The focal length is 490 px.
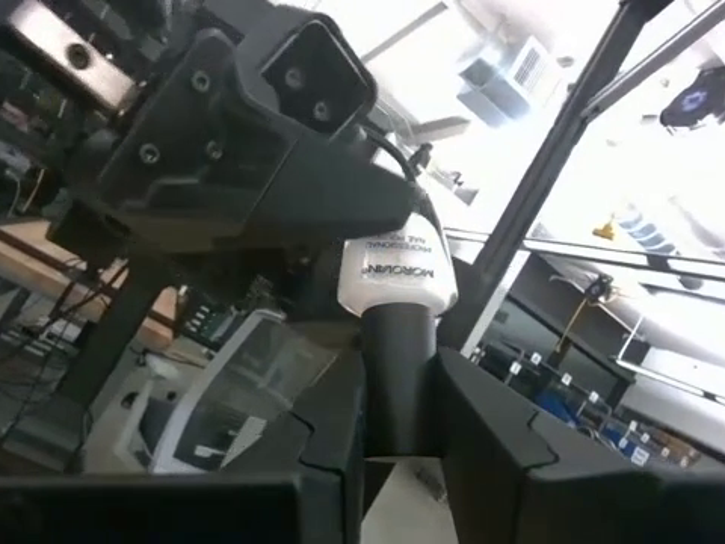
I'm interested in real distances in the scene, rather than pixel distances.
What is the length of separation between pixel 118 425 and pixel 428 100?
12.188 feet

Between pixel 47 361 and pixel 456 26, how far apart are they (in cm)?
319.1

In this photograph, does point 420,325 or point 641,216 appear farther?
point 641,216

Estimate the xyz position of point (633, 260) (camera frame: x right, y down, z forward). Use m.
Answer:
(1.632, -0.068, 2.945)

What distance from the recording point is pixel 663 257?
110.14 inches

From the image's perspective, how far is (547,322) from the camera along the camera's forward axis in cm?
531.0

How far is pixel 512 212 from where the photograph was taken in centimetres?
67.3

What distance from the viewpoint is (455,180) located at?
4.937 metres

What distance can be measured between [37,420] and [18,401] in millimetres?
1928

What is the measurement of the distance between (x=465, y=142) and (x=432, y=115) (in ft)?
1.329

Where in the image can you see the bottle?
(396, 275)

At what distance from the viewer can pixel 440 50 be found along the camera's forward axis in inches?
143.37

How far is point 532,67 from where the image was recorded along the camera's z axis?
9.872 ft

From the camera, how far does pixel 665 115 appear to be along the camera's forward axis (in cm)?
256.7

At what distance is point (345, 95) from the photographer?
191mm

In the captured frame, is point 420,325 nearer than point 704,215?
Yes

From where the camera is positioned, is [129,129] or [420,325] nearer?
[420,325]

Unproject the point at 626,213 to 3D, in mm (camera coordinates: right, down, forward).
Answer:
(1728, -381, 3210)
